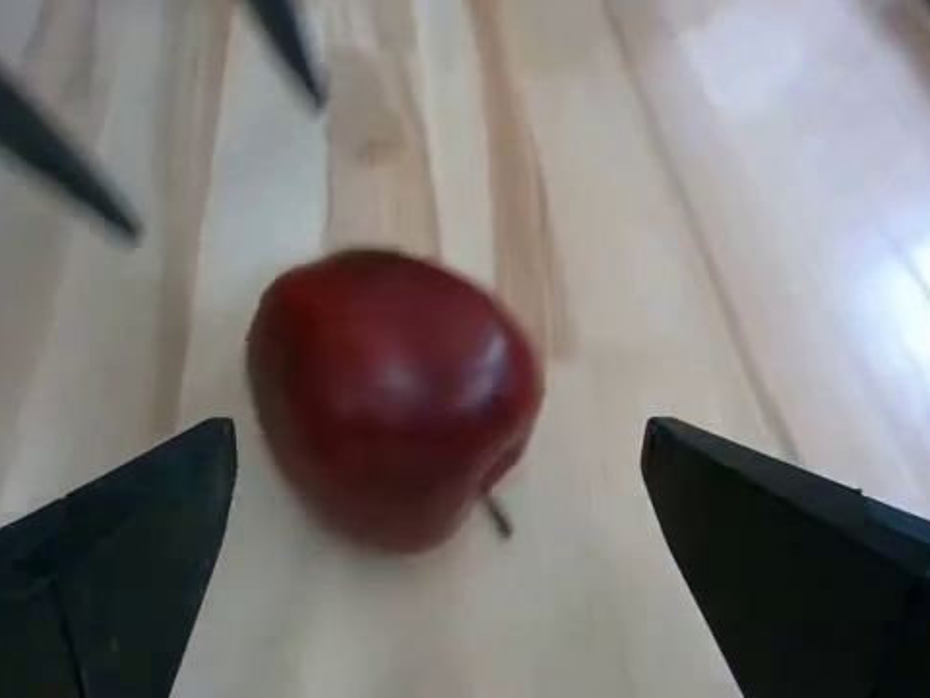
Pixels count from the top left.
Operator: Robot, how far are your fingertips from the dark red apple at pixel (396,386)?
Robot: 27 mm
